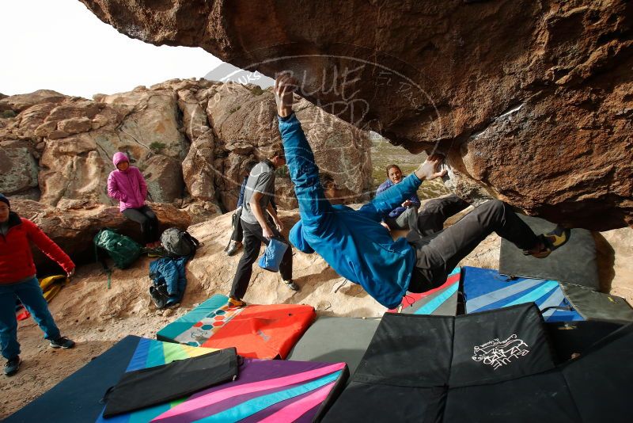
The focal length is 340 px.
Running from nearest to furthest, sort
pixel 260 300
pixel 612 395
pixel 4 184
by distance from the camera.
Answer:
pixel 612 395 < pixel 260 300 < pixel 4 184

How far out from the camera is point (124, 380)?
301 centimetres

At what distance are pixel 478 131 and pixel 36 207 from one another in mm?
7708

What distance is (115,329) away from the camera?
15.8 feet

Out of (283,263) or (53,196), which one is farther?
(53,196)

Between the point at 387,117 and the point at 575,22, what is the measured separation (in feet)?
3.44

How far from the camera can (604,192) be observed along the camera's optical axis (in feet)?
6.66

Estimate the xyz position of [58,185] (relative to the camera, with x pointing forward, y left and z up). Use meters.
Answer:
(13.33, 10.19, 1.01)

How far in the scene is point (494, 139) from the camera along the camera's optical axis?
2096 mm

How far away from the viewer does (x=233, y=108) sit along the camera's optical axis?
14156 millimetres

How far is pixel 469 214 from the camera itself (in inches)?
87.4

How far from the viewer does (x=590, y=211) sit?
2.22m

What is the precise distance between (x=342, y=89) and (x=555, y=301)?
3275 millimetres

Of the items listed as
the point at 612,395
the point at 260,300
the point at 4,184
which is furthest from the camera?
the point at 4,184

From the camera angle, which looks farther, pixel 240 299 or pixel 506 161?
pixel 240 299

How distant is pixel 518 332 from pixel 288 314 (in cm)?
249

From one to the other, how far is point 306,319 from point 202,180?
1199 cm

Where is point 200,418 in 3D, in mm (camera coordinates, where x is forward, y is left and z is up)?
(2455, 842, -1503)

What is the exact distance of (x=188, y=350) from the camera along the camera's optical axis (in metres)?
3.47

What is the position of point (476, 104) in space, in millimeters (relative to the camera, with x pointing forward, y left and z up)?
(2023, -960, 642)

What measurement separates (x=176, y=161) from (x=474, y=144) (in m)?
15.2

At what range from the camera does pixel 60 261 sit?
422 cm
